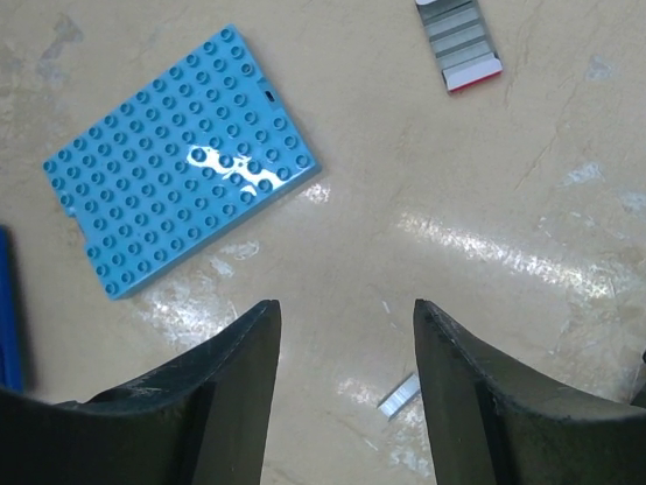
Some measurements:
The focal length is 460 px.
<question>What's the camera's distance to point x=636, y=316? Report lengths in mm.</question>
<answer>about 284 mm</answer>
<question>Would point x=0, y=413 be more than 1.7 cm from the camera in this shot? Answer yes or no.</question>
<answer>yes</answer>
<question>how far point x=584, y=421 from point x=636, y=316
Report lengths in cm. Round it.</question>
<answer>about 30 cm</answer>
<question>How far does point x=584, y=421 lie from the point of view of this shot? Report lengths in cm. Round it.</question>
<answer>about 4 cm</answer>
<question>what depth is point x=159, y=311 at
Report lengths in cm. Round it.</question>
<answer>about 37 cm</answer>
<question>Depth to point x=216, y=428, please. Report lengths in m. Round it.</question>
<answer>about 0.08 m</answer>
